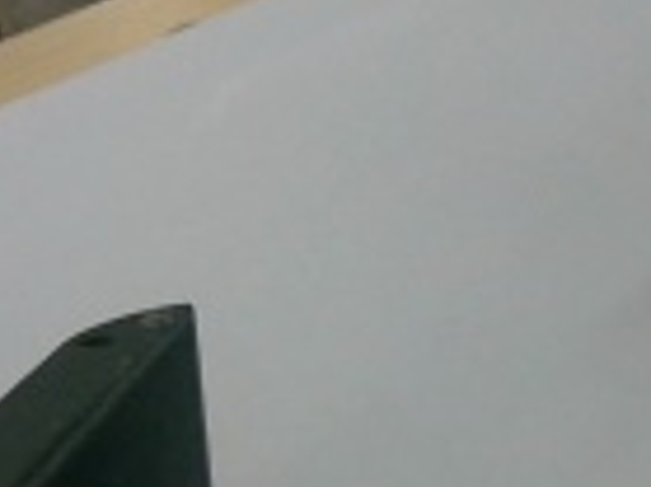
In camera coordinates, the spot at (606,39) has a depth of 49.8 cm.
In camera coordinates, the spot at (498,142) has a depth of 43.7 cm.
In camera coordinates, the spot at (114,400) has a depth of 8.4 cm.
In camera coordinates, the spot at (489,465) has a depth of 30.5 cm.
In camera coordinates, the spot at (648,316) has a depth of 34.6 cm.
